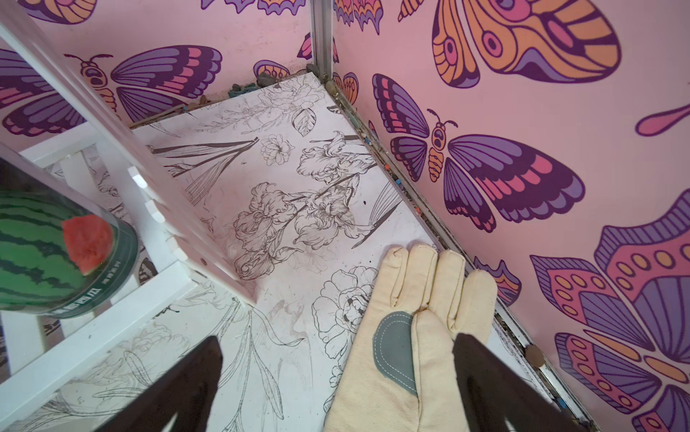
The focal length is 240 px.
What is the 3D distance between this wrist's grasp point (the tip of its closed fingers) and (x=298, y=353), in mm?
213

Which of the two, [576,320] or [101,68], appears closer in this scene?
[576,320]

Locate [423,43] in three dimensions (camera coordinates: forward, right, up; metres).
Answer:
(0.299, 0.104, 0.194)

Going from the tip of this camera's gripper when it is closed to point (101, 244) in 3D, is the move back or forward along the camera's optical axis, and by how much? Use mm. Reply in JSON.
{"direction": "forward", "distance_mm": 72}

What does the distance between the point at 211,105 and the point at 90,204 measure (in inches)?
13.77

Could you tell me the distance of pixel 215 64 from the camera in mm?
456

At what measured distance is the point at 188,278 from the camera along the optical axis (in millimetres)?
177

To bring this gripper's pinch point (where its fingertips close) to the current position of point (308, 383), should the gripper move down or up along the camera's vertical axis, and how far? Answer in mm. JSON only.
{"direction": "down", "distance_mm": 124}

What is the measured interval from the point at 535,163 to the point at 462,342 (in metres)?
0.220

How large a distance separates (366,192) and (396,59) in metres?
0.183

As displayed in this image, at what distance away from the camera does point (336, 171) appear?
39.4 cm

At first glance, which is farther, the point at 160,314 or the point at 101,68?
the point at 101,68

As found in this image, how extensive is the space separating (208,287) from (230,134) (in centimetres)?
24.8

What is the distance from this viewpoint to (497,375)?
73 mm

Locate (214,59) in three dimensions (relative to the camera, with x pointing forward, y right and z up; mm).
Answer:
(449, -231, 262)

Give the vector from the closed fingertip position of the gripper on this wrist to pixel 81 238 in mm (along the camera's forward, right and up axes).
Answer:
(61, -167, 34)

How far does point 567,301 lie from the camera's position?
257mm

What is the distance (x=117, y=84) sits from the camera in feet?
1.335

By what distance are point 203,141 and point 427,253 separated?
401 millimetres

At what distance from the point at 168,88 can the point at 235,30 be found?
159 millimetres

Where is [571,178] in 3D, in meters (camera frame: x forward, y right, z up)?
(0.212, 0.204, 0.028)

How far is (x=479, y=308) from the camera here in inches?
11.18

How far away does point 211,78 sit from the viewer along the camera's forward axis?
18.45 inches

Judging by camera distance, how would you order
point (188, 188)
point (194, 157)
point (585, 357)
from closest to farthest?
point (585, 357) → point (188, 188) → point (194, 157)

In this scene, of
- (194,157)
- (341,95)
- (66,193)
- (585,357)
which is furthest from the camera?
(341,95)

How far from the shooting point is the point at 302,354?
0.277 metres

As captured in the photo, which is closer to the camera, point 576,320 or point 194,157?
point 576,320
